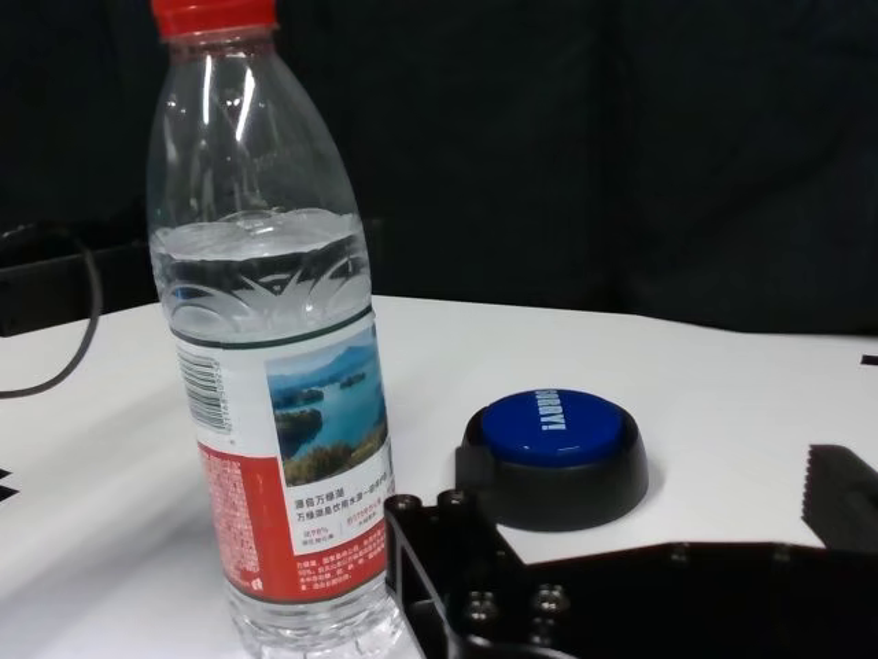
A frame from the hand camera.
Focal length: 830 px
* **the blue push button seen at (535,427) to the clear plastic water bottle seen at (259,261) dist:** 7 inches.
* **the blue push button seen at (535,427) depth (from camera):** 15 inches.
